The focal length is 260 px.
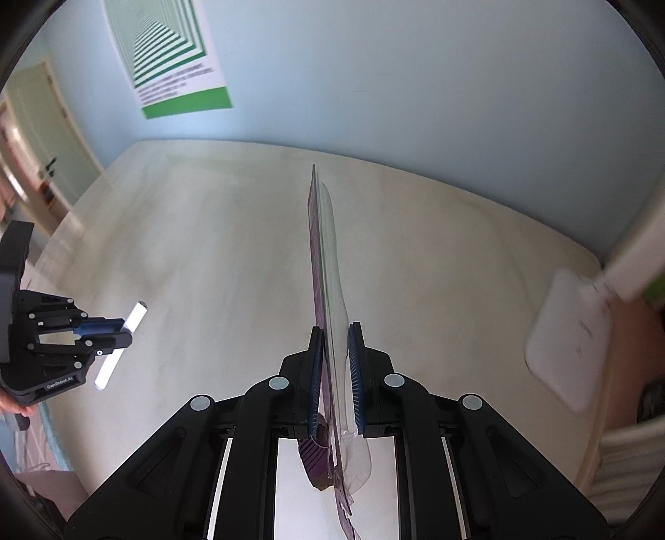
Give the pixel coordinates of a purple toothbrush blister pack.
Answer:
(324, 258)

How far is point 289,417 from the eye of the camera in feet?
0.21

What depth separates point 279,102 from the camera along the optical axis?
1.110ft

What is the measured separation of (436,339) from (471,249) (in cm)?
11.0

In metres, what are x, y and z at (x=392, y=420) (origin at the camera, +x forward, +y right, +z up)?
(0.064, 0.017, -0.044)

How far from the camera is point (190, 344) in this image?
8.84 inches

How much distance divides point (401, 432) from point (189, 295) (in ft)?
0.88

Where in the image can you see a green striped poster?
[175,62]

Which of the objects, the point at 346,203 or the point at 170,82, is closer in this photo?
the point at 346,203

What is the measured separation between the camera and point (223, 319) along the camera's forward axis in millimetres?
236

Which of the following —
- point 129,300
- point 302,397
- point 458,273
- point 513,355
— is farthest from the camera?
point 129,300

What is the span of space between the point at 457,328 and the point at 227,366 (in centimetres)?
21.3

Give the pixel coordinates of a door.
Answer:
(50, 146)

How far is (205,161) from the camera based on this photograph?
0.41 metres

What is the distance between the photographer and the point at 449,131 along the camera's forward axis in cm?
25.6

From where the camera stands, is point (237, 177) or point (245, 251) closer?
point (245, 251)

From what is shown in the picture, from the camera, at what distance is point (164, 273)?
0.28m

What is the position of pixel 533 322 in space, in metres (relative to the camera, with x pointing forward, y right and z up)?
(0.194, 0.197, -0.052)

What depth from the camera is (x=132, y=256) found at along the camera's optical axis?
306 mm

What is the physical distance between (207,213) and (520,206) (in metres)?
0.44
